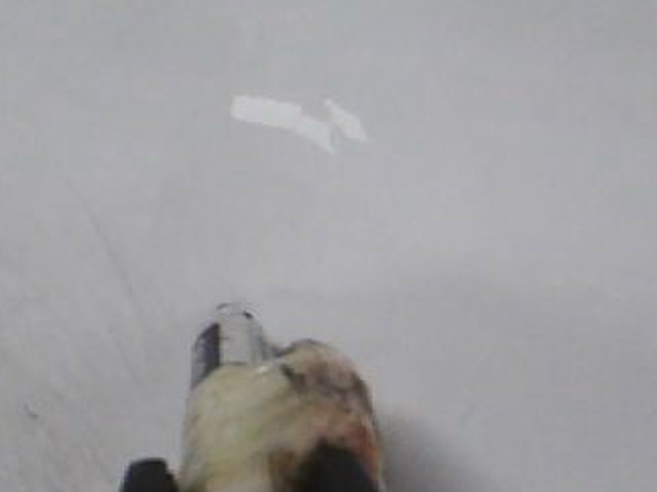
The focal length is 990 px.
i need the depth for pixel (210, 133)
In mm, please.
205

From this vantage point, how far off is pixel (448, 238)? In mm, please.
179

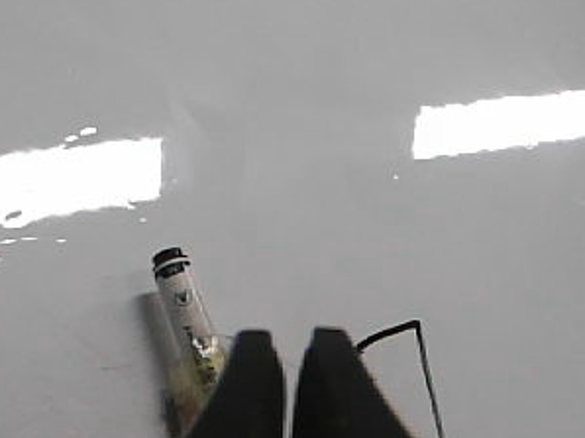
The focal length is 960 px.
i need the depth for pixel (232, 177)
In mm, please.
447

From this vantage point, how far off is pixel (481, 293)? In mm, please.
489

